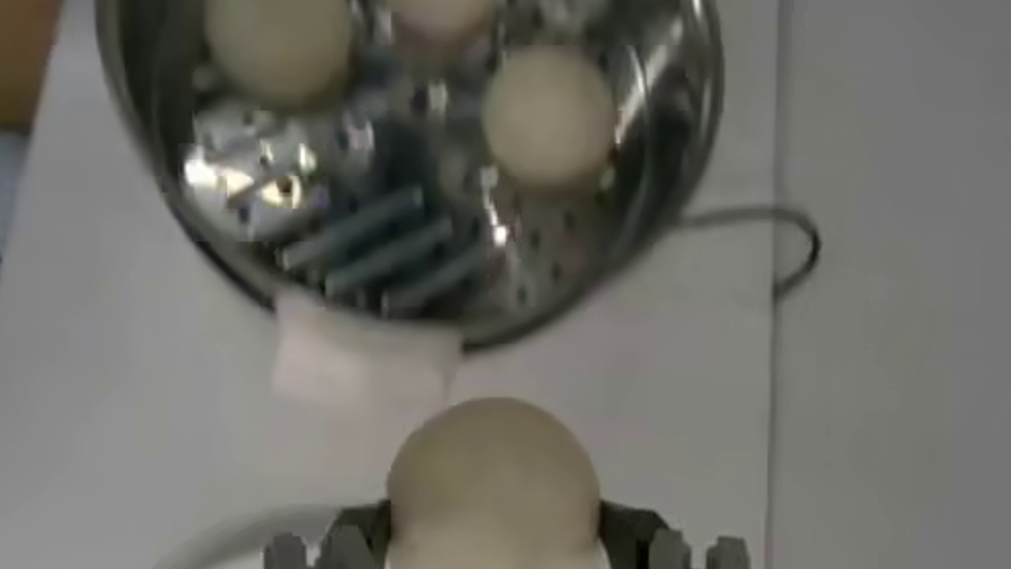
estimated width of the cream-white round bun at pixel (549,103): 7 cm
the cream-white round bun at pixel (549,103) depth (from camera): 35 cm
